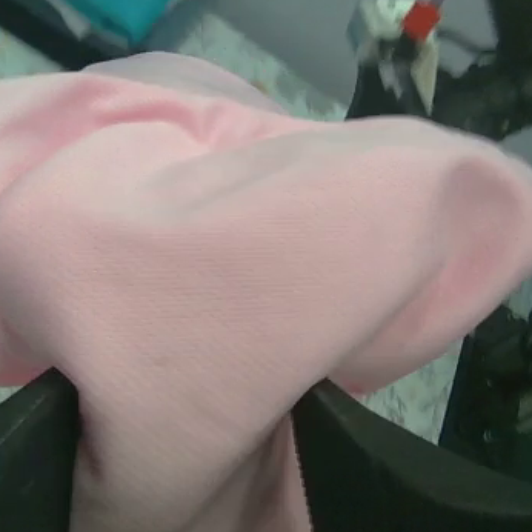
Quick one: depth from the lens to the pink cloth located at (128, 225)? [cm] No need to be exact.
12
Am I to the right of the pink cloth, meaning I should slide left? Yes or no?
Yes
